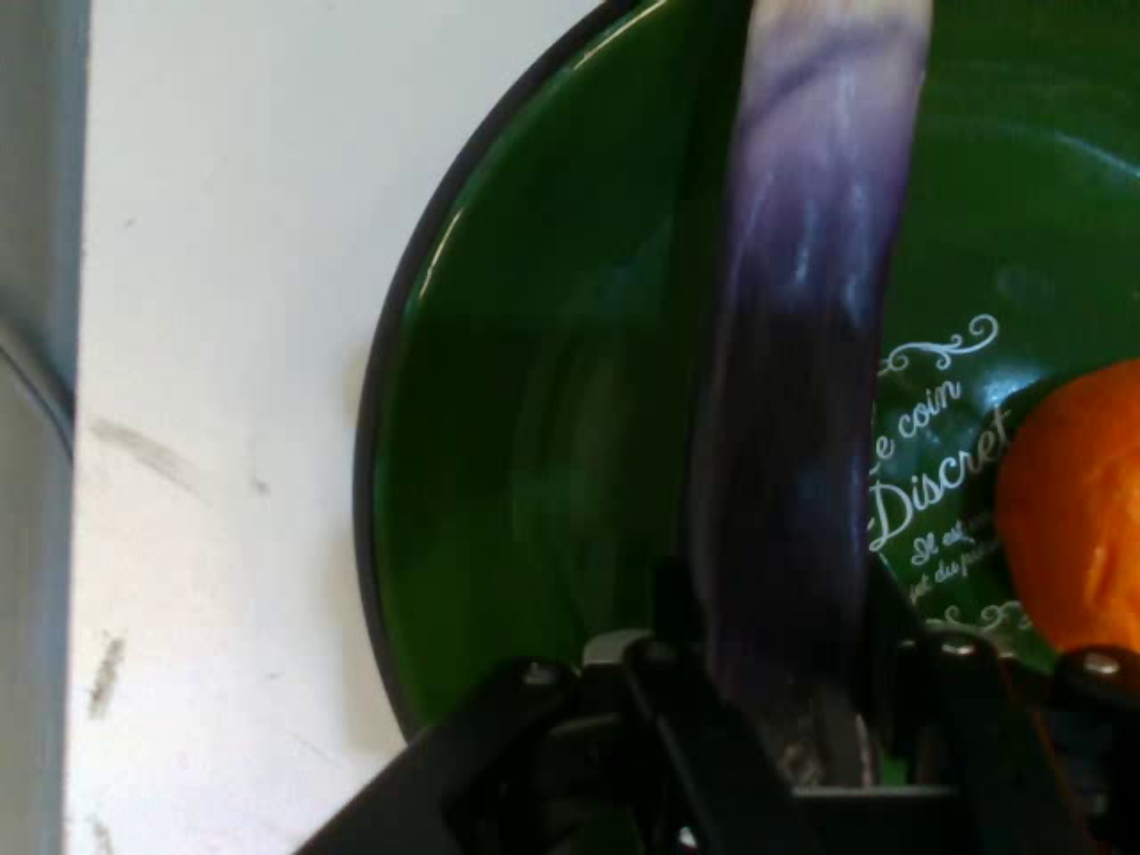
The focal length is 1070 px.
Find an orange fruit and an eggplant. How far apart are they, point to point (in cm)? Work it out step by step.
Orange fruit: at (1080, 508), depth ≈ 18.2 cm
Eggplant: at (802, 410), depth ≈ 16.7 cm
Difference across the image ≈ 5.2 cm
Depth difference = 18.2 - 16.7 = 1.5 cm
Distance = sqrt(difference across the image^2 + depth difference^2) = sqrt(5.2^2 + 1.5^2) = 5.4 cm
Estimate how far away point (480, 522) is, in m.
0.226
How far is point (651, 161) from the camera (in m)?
0.218
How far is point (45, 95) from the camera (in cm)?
53.6
